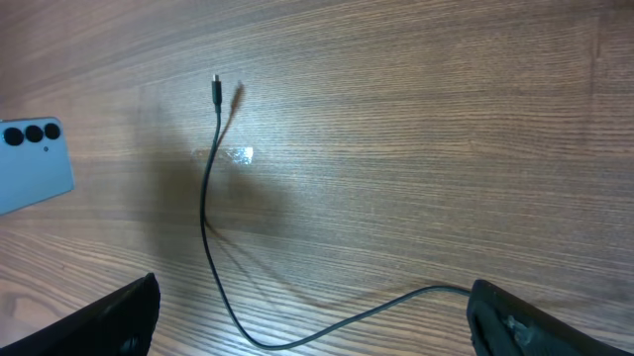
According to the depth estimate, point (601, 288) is 22 cm from the camera.
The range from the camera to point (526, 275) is 24 cm.
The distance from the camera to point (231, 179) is 36 cm.
